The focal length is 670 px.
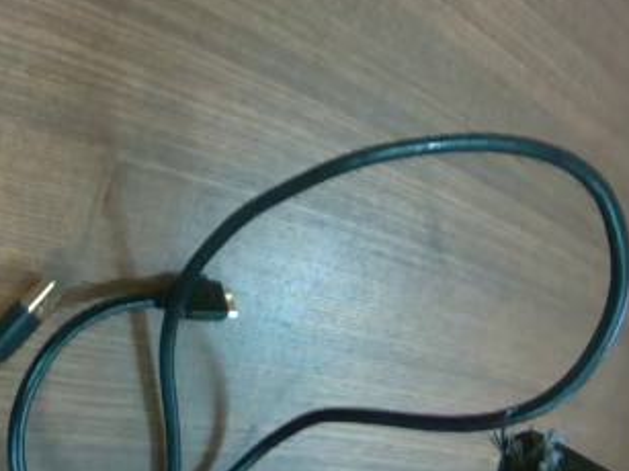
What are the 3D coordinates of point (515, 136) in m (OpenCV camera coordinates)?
(0.093, -0.048, 0.337)

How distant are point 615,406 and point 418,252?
0.867 ft

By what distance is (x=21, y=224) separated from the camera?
20.3 cm

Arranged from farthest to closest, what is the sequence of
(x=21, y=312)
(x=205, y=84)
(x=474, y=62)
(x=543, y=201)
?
(x=543, y=201)
(x=474, y=62)
(x=205, y=84)
(x=21, y=312)

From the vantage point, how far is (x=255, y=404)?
287mm

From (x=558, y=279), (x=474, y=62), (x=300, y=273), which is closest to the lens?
(x=300, y=273)

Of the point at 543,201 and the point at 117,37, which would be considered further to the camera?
the point at 543,201

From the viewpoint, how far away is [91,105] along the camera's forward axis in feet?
0.693

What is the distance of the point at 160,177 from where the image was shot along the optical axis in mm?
234

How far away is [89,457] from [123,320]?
0.054 m

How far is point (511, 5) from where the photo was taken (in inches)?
13.61

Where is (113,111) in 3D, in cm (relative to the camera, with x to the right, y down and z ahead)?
(-6.8, -4.2, 21.7)

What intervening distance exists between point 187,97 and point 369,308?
14.0 centimetres

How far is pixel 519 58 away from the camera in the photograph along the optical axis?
359mm

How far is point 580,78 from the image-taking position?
0.400 m

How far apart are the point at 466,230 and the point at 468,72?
7.9 centimetres

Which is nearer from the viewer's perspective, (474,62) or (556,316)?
(474,62)

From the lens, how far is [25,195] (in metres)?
0.202

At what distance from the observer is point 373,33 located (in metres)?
0.289

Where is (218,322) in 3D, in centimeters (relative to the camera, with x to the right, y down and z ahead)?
(-3.9, 3.5, 26.4)

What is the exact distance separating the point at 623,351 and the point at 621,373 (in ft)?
0.058

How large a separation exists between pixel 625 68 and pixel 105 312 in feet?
1.149

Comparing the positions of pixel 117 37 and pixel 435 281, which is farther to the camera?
pixel 435 281
